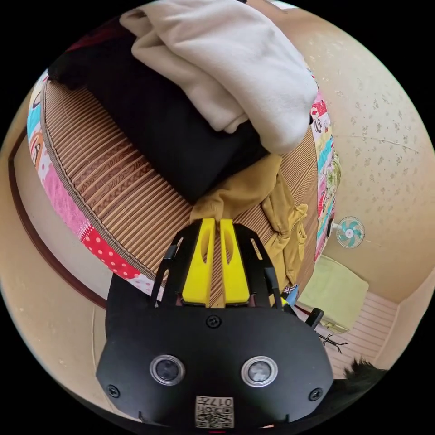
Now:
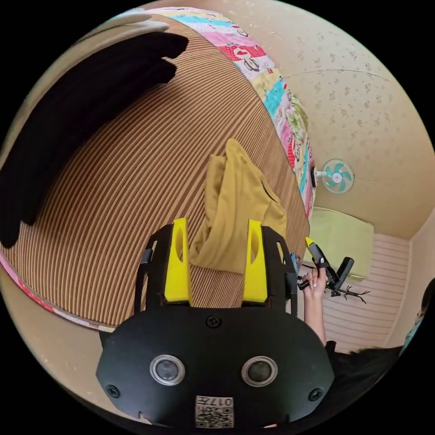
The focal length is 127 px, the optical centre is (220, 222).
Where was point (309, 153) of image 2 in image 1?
[332, 206]
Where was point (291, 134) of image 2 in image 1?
[324, 189]
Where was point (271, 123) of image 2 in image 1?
[316, 180]
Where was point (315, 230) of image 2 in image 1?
[316, 275]
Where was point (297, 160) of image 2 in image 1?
[323, 210]
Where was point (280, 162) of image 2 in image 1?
[313, 211]
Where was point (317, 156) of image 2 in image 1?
[338, 210]
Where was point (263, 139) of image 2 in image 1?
[309, 192]
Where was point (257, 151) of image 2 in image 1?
[304, 200]
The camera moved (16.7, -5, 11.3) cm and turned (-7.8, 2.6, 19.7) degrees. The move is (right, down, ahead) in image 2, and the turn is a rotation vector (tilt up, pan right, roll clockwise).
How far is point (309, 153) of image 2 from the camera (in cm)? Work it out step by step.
In image 1: (332, 206)
Lens distortion: too large to triangulate
Estimated depth ≈ 92.1 cm
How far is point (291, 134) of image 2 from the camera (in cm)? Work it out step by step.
In image 1: (324, 189)
Lens distortion: too large to triangulate
Estimated depth ≈ 59.3 cm
